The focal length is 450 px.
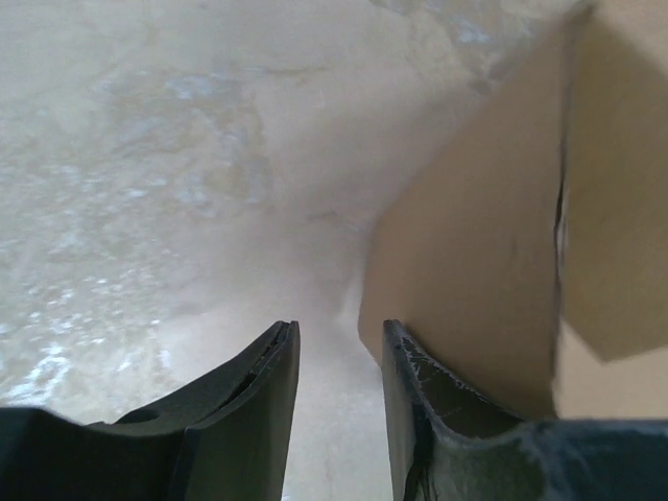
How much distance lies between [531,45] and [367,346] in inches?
8.37

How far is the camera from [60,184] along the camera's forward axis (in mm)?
222

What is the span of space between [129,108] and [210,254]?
0.08 metres

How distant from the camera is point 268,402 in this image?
0.10 m

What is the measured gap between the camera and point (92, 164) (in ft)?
0.74

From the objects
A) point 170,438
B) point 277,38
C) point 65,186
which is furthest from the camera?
point 277,38

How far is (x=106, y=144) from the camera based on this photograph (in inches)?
8.89

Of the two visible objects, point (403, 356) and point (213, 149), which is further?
point (213, 149)

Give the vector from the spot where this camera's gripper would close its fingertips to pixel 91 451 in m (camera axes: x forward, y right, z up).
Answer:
(-0.107, -0.024, 0.008)

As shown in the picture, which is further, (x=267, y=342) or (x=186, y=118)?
(x=186, y=118)

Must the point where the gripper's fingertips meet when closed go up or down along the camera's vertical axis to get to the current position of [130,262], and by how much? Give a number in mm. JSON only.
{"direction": "up", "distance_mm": 20}

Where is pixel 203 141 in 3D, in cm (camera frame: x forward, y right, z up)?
(23.5, -6.7, 5.6)

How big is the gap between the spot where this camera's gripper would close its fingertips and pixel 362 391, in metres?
0.12

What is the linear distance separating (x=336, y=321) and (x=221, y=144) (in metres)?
0.11

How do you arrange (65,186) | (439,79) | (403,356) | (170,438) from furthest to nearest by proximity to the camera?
(439,79), (65,186), (403,356), (170,438)

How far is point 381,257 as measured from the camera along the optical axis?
23.4 cm

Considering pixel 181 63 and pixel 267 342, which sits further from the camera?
pixel 181 63

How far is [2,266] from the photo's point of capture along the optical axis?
21.7 centimetres

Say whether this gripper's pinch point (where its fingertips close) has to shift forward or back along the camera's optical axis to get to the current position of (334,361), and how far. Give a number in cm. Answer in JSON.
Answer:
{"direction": "forward", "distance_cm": 10.3}

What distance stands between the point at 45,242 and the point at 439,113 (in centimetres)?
21.9

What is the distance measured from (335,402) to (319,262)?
0.260 ft

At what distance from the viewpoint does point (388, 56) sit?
25.6cm

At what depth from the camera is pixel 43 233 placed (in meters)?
0.22

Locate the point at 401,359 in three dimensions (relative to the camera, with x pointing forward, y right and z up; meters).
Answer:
(0.105, 0.016, -0.026)

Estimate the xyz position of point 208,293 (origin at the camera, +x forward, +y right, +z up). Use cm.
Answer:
(23.7, -6.5, -2.2)

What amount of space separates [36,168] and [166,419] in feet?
0.65

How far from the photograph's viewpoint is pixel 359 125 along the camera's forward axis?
0.25 meters
